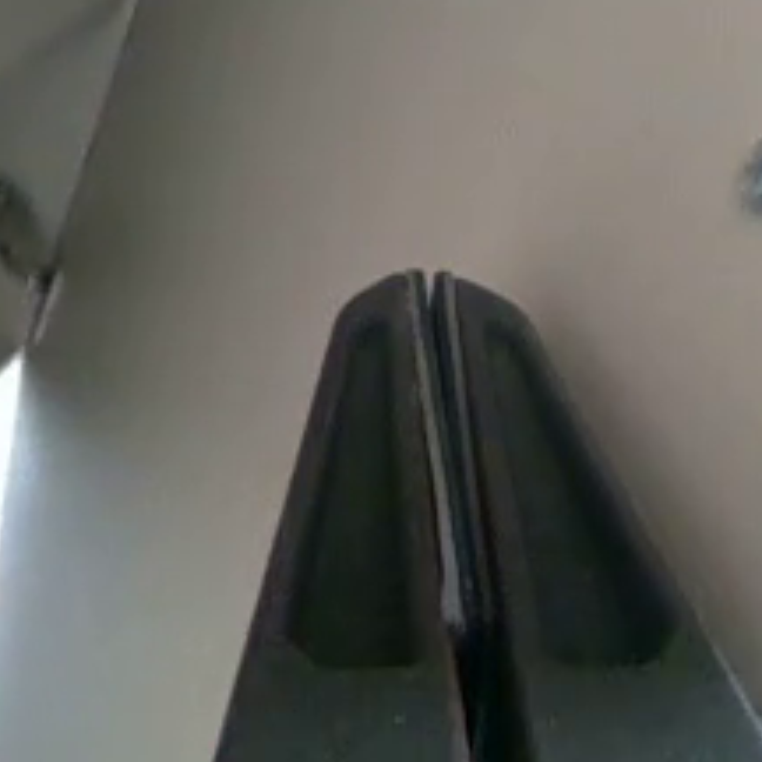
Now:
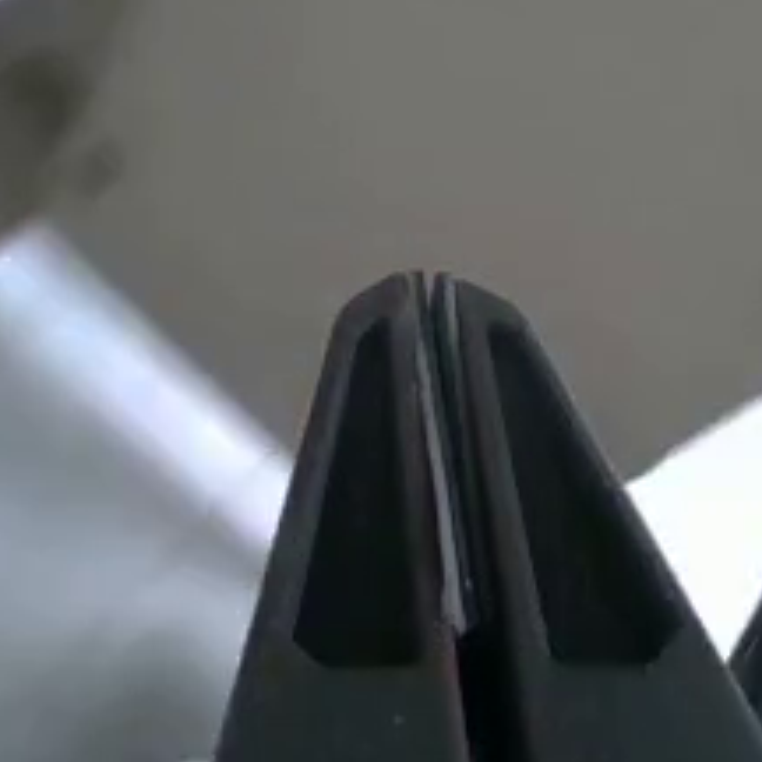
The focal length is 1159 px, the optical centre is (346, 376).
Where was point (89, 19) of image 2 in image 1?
[61, 117]
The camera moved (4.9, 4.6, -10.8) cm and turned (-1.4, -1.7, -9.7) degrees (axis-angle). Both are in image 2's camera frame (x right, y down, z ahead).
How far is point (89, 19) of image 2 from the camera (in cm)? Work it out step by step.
Same point in image 1: (61, 117)
Lens distortion: small
Without the rotation = (61, 117) rotated by (1.4, 1.7, 9.7) degrees = (145, 47)
Disparity in x = 145 - 89 = 56 px
Pixels from centre = 145 - 346 = -201 px
Depth = (focal length * move right - pixels from centre * move ahead) / disparity = (1159 * 4.9 - (-201) * (-10.8)) / 56 = (5679.1 - 2170.8) / 56 = 3508.3 / 56 = 62.6 cm
